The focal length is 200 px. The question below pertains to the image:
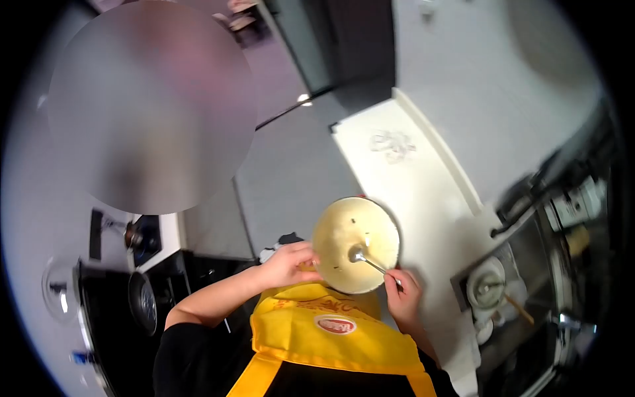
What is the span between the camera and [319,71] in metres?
1.505

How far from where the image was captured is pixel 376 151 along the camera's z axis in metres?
0.563

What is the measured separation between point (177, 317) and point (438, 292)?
59.4cm

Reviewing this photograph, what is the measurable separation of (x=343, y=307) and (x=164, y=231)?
1.002 metres

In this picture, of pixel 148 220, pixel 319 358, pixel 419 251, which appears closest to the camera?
pixel 319 358

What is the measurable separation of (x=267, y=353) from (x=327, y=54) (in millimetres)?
1664

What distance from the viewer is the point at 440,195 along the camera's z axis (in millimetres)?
474

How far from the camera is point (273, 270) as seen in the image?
1.164ft

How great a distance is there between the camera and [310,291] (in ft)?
1.280

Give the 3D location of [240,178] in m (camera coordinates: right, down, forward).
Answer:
(-0.640, -0.220, 1.699)

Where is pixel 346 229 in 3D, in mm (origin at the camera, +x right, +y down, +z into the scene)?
(82, 62, 498)

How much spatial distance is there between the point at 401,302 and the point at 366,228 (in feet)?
0.692

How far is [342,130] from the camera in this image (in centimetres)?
62.1

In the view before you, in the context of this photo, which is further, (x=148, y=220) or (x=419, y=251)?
(x=148, y=220)

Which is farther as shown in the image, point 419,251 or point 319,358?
point 419,251

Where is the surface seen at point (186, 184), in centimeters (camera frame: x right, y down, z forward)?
(-75.1, -11.4, 103.5)

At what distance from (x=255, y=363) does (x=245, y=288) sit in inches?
8.06

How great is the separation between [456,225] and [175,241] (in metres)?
1.144

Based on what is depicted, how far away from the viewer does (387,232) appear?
0.449 meters

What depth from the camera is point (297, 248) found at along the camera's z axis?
0.363 m

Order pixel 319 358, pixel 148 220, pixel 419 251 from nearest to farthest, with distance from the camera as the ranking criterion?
pixel 319 358 < pixel 419 251 < pixel 148 220

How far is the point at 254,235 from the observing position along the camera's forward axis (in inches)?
62.56

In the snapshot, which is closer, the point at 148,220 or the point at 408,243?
the point at 408,243
